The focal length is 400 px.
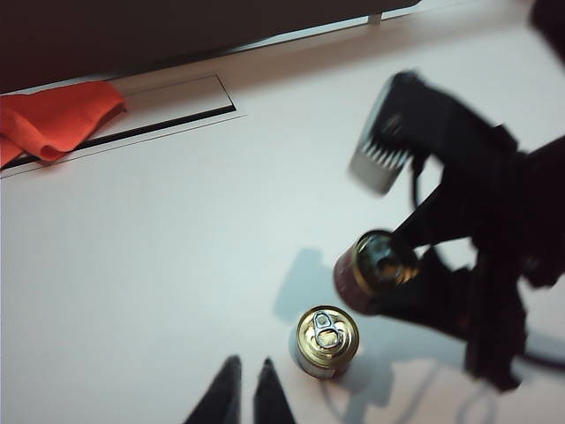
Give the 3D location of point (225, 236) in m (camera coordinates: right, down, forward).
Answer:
(-0.073, 0.026, 0.451)

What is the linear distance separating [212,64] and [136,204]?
297 millimetres

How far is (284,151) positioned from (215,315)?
0.24 m

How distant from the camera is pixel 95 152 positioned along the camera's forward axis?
1.731ft

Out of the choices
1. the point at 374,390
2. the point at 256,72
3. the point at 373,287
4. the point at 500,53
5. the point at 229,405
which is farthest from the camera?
the point at 500,53

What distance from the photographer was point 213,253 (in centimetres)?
43.7

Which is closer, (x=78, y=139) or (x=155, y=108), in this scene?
(x=78, y=139)

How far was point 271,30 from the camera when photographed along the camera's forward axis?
2.146 ft

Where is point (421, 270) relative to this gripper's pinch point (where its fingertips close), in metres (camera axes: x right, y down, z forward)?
(0.086, -0.004, 0.139)

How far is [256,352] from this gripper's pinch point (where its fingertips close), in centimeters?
29.4

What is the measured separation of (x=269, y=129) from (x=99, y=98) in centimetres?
24.0

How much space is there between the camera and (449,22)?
0.75 m

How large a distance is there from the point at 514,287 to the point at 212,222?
334 millimetres

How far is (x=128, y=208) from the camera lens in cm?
47.3

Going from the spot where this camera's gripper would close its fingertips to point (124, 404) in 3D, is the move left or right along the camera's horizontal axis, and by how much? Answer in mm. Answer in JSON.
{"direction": "left", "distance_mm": 132}

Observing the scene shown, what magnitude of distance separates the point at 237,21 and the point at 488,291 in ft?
1.86

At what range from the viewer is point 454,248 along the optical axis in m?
0.45

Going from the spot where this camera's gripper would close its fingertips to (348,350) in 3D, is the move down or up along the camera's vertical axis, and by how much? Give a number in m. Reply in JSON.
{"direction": "down", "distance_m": 0.073}

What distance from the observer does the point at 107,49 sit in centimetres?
57.3

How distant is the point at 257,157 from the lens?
52.8cm

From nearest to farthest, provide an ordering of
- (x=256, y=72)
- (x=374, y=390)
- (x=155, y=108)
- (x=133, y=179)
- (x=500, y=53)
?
(x=374, y=390), (x=133, y=179), (x=155, y=108), (x=256, y=72), (x=500, y=53)

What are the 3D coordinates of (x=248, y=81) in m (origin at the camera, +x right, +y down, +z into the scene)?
(-0.065, -0.206, 0.630)

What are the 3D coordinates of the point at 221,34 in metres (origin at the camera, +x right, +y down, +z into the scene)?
(-0.107, -0.278, 0.624)

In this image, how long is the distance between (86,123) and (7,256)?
0.661 feet

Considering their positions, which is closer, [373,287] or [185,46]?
[373,287]

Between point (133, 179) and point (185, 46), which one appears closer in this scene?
point (133, 179)

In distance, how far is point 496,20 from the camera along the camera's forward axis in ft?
2.50
